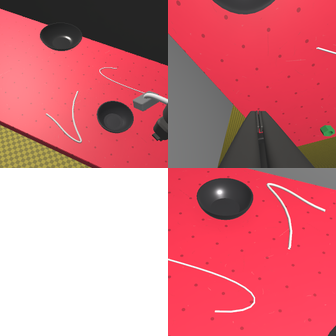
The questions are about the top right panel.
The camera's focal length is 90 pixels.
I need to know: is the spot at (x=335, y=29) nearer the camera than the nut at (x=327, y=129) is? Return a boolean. True
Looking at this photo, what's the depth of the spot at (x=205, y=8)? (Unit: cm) 14.7
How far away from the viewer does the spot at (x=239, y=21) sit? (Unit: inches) 6.1
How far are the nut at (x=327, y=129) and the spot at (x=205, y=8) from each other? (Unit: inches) 17.0
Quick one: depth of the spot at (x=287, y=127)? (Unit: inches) 11.9
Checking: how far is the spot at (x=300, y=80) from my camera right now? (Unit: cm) 21.4
